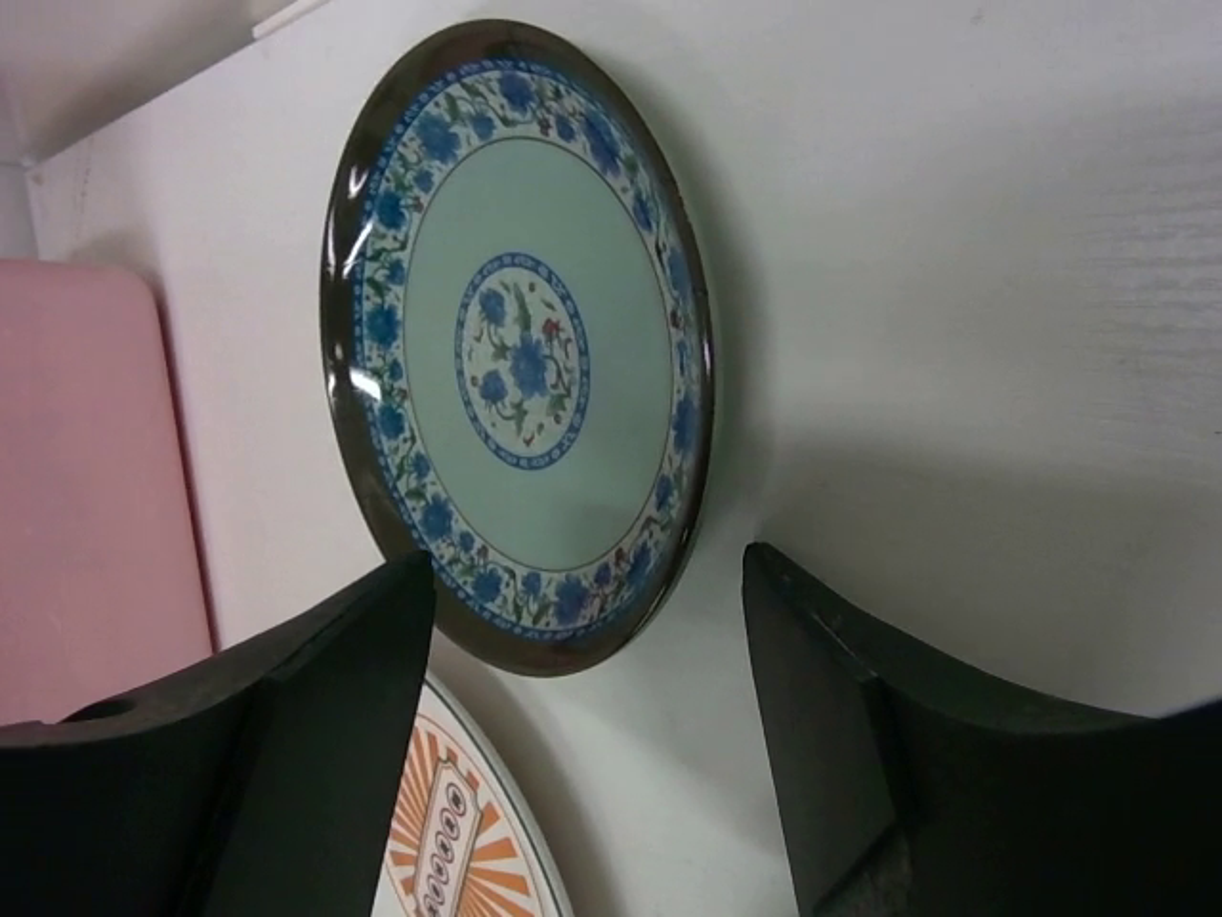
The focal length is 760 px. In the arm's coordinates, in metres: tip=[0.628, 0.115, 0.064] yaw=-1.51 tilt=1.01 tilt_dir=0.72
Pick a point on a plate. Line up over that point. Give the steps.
Plate: pixel (520, 329)
Where the gripper would land: (648, 545)
Error right in the picture ≈ -0.046 m
Error up in the picture ≈ 0.047 m
Picture right, in the arm's axes = (cos(yaw), sin(yaw)) = (cos(-1.51), sin(-1.51)) = (0.061, -0.998)
Picture up, in the arm's axes = (-sin(yaw), cos(yaw)) = (0.998, 0.061)
Move = error right * picture right + error up * picture up = -0.046 * (0.061, -0.998) + 0.047 * (0.998, 0.061) = (0.044, 0.049) m
Goal = tip + move = (0.628, 0.115) + (0.044, 0.049) = (0.672, 0.164) m
Distance to move = sqrt(0.044^2 + 0.049^2) = 0.066 m
Already lined up (within 0.02 m)? 0.066 >= 0.02, so no
